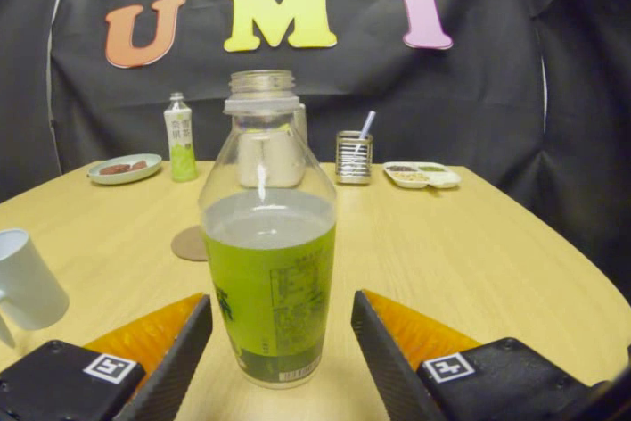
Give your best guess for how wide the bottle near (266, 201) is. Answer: 5.3 centimetres
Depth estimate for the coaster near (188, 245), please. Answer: 31.9 centimetres
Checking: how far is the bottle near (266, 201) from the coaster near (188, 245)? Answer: 24.9 centimetres
